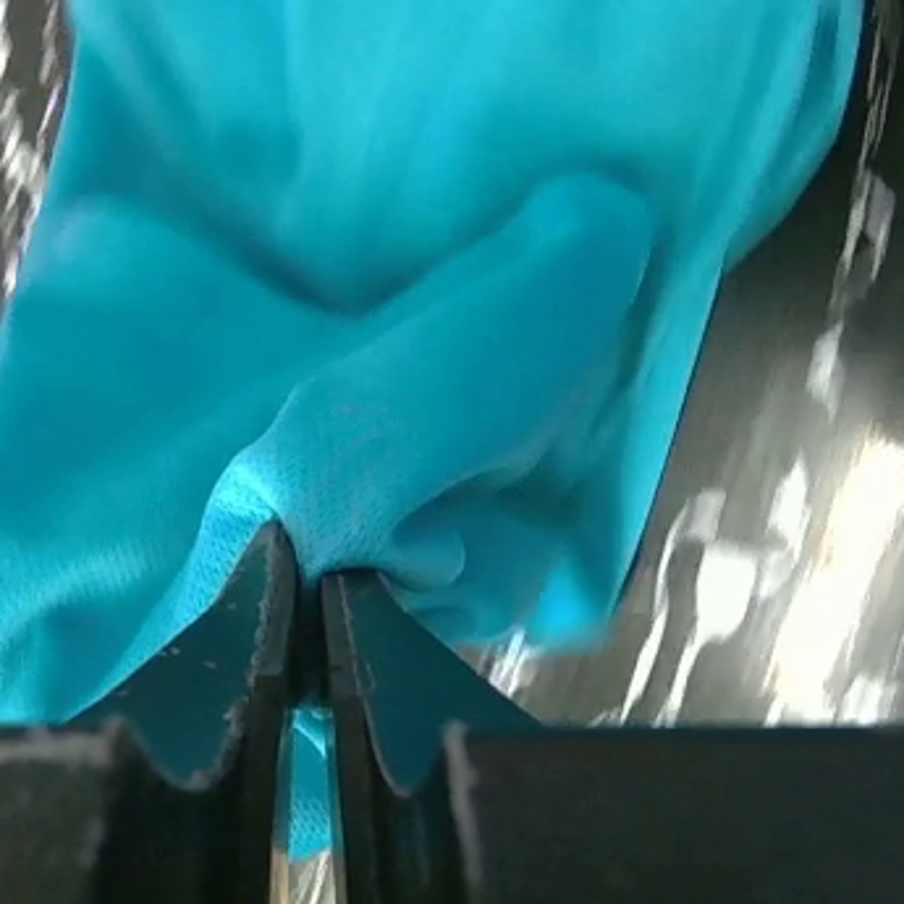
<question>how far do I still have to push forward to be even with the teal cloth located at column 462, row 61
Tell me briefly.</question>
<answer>Around 0.127 m to go.</answer>
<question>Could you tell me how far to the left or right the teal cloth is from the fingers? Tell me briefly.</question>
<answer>Close to 0.034 m right.</answer>
